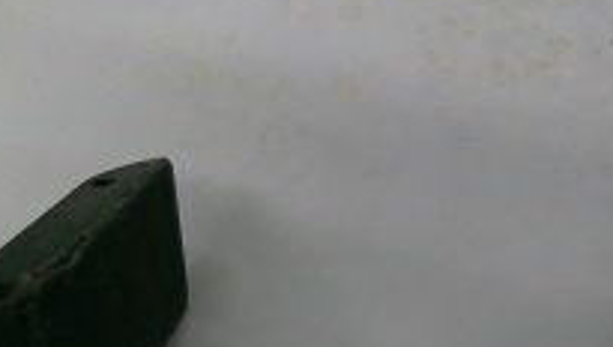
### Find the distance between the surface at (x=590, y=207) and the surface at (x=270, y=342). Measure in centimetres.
5.6 centimeters

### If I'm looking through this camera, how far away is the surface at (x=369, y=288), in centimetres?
10.2 centimeters

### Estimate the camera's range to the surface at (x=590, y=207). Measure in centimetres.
10.3 centimeters

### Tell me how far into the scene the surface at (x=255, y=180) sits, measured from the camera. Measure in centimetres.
11.3 centimeters

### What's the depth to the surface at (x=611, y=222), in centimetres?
10.2 centimeters

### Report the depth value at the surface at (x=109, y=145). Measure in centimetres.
12.0 centimeters

